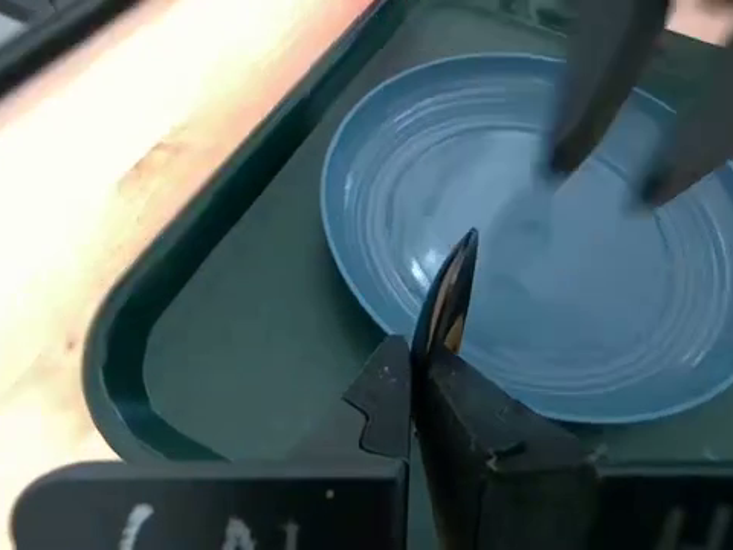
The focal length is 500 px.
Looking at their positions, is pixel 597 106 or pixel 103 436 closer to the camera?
pixel 597 106

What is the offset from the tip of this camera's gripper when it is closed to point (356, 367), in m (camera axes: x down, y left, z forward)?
(0.030, 0.015, 0.160)

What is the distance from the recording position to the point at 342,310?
287 millimetres

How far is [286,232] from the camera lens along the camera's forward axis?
0.311 metres

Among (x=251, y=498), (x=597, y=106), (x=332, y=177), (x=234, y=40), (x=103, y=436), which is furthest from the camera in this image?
(x=234, y=40)

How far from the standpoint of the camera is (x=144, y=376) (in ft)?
0.831

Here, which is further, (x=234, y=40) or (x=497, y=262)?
(x=234, y=40)

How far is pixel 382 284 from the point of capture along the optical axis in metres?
0.279

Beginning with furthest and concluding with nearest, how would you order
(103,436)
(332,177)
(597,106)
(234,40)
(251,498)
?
1. (234,40)
2. (332,177)
3. (103,436)
4. (597,106)
5. (251,498)

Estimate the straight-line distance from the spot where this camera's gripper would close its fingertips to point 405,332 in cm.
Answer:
15.3

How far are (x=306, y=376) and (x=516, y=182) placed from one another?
0.196 meters

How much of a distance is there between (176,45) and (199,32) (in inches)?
0.94

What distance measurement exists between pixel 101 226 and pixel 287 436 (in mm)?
175

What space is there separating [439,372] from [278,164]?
0.923 ft

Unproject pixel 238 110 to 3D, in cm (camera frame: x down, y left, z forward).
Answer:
(-12.1, 9.4, 36.4)

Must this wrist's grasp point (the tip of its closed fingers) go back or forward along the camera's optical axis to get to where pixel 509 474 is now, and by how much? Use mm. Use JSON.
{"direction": "back", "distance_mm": 56}

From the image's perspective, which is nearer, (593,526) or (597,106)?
(593,526)

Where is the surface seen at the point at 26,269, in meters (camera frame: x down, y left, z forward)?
(-0.003, 0.196, 0.281)

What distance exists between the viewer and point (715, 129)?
0.358 ft

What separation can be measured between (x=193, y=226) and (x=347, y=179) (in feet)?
0.316

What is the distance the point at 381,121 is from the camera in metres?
0.328

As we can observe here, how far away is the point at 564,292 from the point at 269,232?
185mm

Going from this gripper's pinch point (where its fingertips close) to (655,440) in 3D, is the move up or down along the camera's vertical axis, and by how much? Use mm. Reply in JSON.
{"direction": "down", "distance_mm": 68}

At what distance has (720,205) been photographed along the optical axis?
31.6 centimetres

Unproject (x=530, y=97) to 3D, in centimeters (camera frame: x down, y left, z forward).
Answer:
(-12.9, -11.9, 35.9)

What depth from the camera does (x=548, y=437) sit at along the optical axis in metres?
0.063

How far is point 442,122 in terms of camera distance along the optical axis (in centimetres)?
34.2
